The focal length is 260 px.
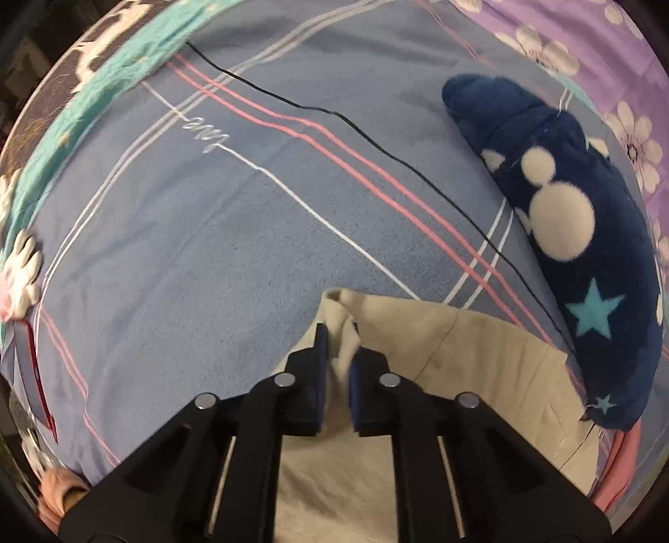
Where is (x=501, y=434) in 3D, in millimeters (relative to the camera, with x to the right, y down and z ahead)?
(47, 48, 50)

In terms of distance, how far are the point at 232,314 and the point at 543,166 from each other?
244 millimetres

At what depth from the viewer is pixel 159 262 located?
15.7cm

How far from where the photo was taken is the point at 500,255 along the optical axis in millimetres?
164

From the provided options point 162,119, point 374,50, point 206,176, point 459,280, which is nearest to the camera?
point 459,280

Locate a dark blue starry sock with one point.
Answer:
[585,259]

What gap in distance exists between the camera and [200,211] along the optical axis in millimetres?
164

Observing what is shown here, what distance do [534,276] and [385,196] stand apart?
5.79 inches

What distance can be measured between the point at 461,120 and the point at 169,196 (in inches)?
10.47

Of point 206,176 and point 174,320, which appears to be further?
point 206,176

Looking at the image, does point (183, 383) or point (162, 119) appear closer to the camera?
point (183, 383)

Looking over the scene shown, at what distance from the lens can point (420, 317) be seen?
13.4 cm

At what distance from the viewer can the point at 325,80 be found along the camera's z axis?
0.208m

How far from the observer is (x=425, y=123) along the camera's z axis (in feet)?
0.642

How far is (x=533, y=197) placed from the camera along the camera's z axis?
0.155m

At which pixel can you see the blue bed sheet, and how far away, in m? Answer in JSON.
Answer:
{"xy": [208, 230], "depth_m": 0.156}

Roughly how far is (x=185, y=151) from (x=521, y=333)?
1.010 feet

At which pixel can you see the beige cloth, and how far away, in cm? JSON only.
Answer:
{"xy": [460, 356], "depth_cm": 13.0}

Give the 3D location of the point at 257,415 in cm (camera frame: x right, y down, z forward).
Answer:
(-2.2, 4.3, 6.2)

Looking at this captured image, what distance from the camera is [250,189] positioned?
16.1 centimetres
